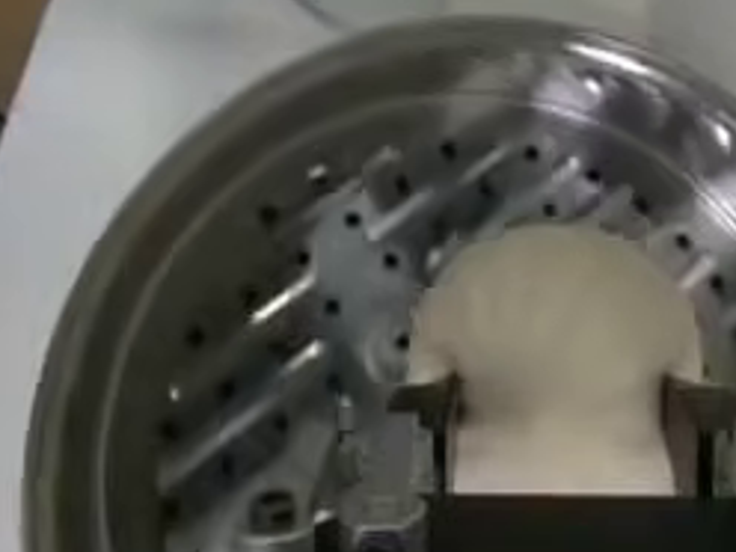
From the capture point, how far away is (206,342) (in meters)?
0.391

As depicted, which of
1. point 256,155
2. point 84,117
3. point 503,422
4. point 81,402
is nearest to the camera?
point 503,422

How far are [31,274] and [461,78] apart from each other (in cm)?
28.1

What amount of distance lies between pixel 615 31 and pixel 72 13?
33.8 centimetres

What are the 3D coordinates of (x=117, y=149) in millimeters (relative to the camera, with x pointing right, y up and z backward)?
(-135, 70, -554)

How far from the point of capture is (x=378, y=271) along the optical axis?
396 mm

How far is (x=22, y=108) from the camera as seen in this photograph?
55.9cm

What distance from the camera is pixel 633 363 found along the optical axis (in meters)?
0.228

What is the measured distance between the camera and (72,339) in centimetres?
32.8

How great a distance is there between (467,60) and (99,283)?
0.490 ft

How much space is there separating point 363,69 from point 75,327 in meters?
0.126

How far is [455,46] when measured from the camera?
34.2 cm

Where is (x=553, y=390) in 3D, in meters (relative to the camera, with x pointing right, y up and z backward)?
(0.045, -0.027, -0.231)

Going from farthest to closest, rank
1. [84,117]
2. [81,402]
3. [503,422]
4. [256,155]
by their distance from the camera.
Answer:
[84,117] > [256,155] > [81,402] > [503,422]

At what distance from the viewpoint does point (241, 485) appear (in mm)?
383

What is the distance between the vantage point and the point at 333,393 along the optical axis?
0.389 metres

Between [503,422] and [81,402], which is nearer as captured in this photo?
[503,422]

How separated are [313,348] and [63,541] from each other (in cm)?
11.0

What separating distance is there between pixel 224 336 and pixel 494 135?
0.135 metres

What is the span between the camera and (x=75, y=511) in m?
0.341

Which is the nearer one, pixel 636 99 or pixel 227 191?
pixel 636 99

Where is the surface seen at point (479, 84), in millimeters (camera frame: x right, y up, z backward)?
(45, 77, -384)

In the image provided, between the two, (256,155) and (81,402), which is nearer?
(81,402)
